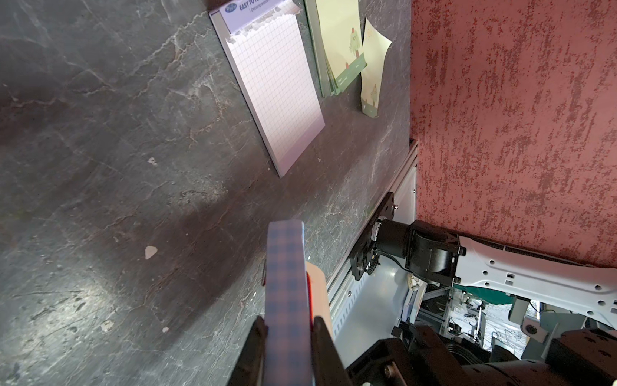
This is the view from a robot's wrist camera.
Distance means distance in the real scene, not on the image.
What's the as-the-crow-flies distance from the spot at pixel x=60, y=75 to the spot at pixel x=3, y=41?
21 mm.
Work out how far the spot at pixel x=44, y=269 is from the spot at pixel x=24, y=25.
113 mm.
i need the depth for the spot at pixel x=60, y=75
116 mm.
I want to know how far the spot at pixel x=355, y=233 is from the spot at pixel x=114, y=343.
376 mm.
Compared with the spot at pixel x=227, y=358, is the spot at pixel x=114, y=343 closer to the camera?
Yes.
